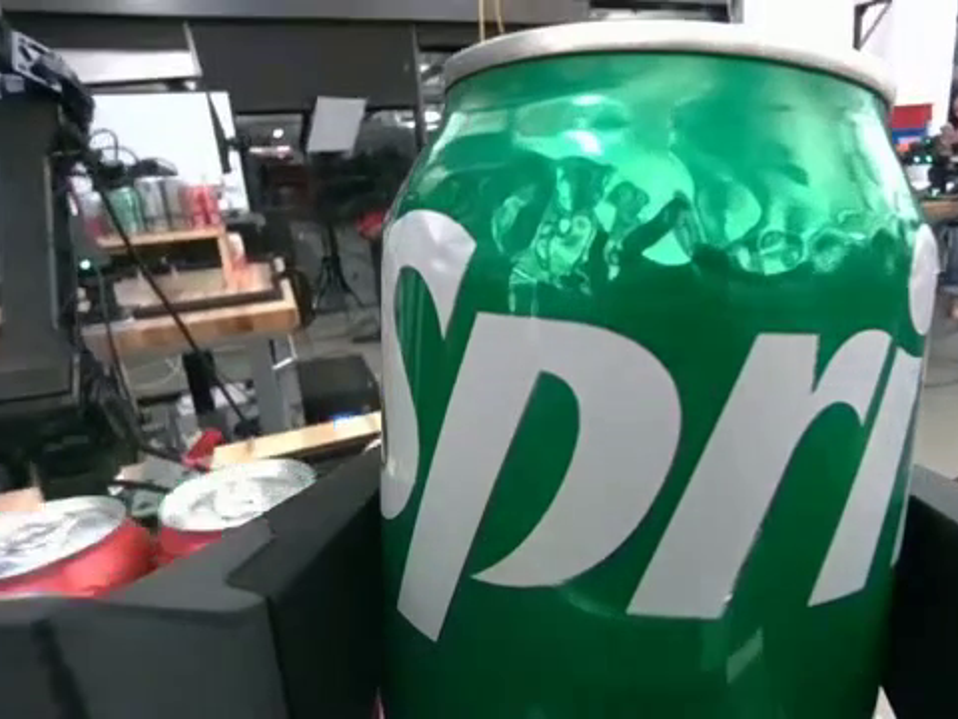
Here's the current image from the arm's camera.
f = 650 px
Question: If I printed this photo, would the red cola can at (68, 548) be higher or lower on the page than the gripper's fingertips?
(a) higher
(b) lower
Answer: (b)

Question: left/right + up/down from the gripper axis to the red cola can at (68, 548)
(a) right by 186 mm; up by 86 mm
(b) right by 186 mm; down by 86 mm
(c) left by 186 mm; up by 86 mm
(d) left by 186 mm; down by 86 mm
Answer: (d)

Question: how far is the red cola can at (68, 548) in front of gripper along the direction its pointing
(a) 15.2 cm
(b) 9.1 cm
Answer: (b)

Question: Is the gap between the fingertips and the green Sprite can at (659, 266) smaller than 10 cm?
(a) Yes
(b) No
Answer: (a)

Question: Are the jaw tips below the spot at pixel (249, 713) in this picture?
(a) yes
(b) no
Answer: (b)

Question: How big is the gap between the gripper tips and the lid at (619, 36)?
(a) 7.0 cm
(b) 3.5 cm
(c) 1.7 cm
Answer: (a)

